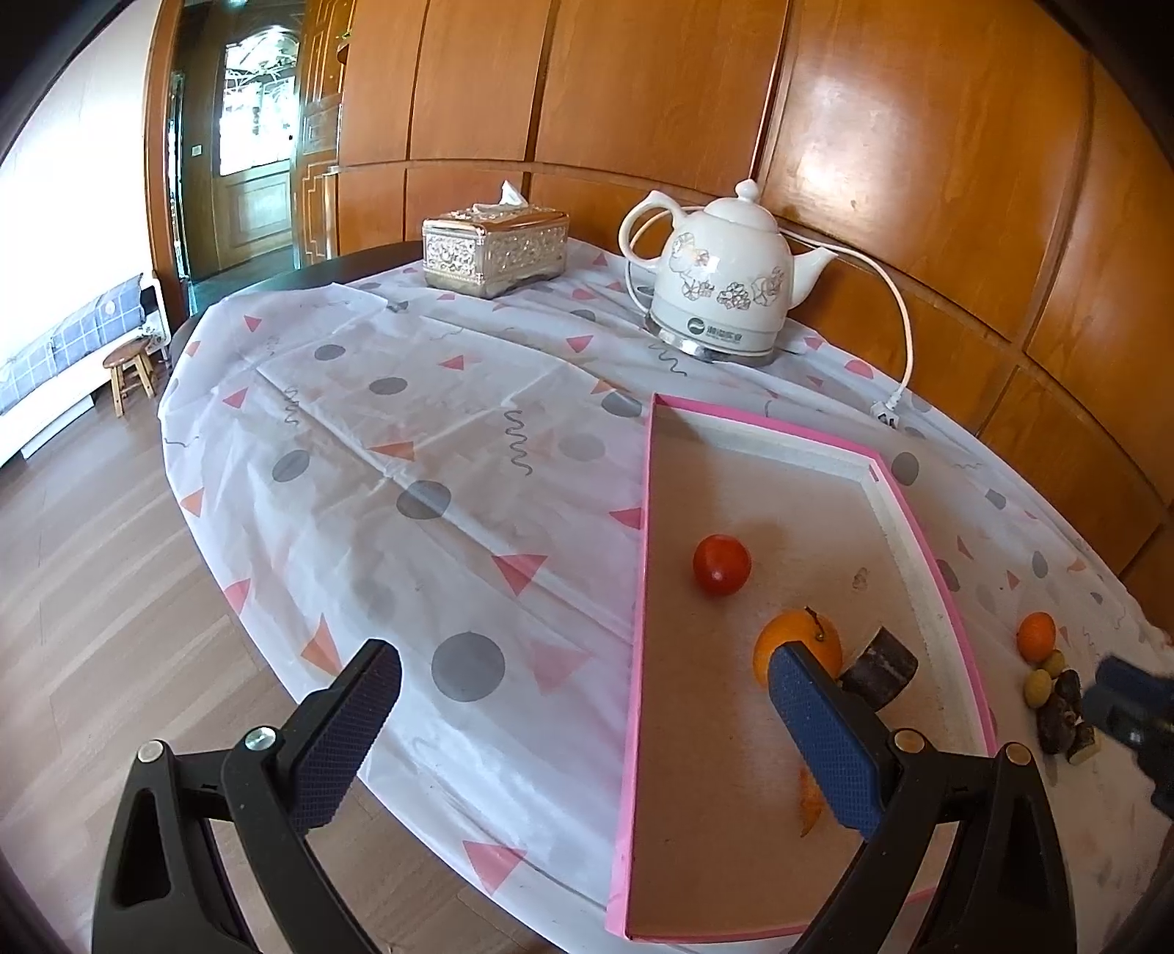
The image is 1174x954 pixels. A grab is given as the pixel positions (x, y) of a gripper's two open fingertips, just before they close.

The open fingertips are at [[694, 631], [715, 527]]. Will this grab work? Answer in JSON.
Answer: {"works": true}

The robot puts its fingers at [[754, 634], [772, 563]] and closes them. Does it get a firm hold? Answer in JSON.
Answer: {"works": false, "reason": "misses"}

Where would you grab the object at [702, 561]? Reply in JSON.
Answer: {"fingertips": [[671, 553], [758, 601]]}

